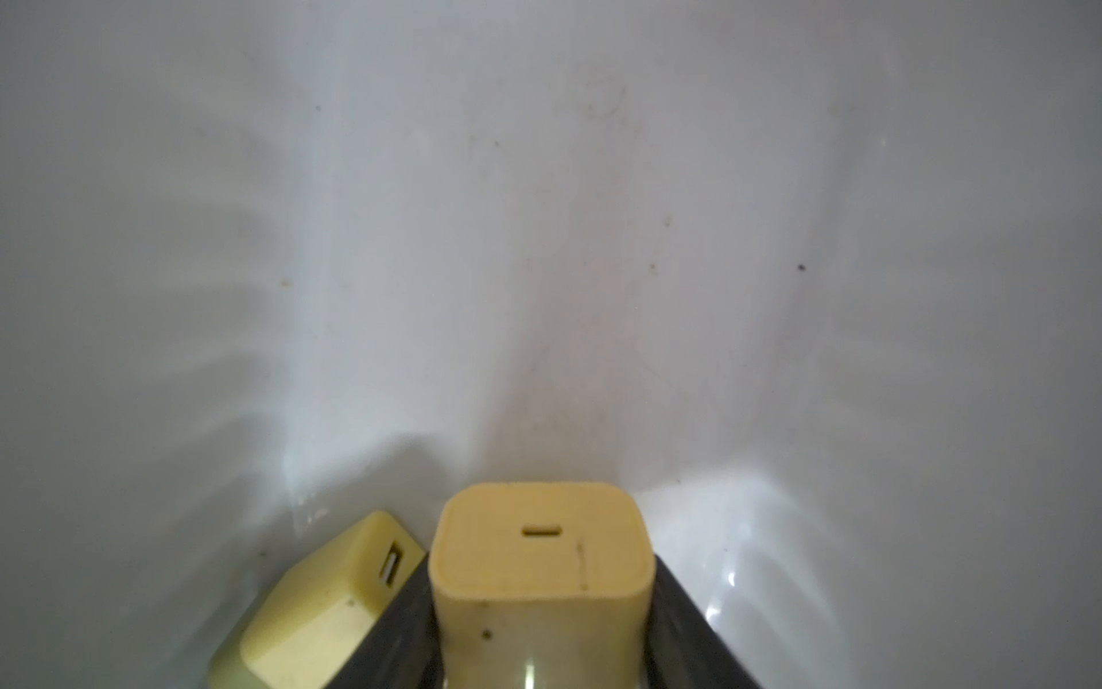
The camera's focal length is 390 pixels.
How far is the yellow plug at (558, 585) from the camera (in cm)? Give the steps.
Actual size ≈ 3.9 cm
Endpoints: (432, 585), (652, 585)
Size in the image = 652 - 432 = 220 px
Depth = focal length × actual size / size in the image = 390 × 3.9 / 220 = 6.9 cm
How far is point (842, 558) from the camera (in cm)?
8.9
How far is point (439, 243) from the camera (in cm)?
9.3
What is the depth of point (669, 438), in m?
0.108
